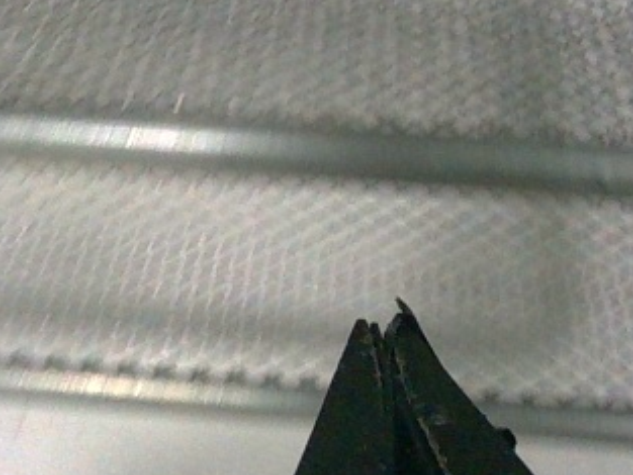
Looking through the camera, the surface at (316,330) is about 176 millimetres away.
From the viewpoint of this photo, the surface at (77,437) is 170 millimetres away.
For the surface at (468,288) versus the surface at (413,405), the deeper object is the surface at (468,288).
